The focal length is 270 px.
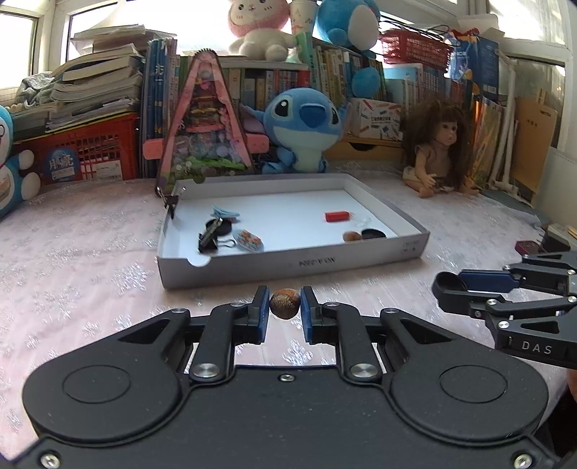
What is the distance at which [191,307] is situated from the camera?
0.697ft

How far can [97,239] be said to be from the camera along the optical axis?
283 millimetres

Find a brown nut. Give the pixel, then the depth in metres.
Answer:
(285, 304), 0.135 metres

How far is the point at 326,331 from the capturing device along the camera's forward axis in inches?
3.78

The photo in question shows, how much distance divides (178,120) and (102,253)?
9.40 inches

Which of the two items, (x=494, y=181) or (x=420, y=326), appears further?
(x=494, y=181)

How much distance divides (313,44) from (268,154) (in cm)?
31.0

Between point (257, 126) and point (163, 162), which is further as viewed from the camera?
point (257, 126)

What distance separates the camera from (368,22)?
0.518 m

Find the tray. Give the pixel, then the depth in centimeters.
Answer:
[289,265], 24.9 centimeters

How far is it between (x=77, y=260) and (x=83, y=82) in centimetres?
36.9

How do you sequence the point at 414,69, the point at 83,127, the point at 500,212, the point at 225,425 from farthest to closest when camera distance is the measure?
the point at 414,69
the point at 500,212
the point at 83,127
the point at 225,425

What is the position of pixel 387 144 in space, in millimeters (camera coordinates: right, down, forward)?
(247, -203, 611)

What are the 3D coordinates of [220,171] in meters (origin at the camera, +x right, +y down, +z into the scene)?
(-0.115, -0.096, 0.449)

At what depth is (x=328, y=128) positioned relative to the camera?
0.454 metres

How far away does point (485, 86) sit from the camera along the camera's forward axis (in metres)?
0.581

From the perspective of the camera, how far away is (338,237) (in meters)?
0.338

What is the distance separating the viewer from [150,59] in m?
0.399

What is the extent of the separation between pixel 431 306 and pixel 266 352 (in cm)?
16.6
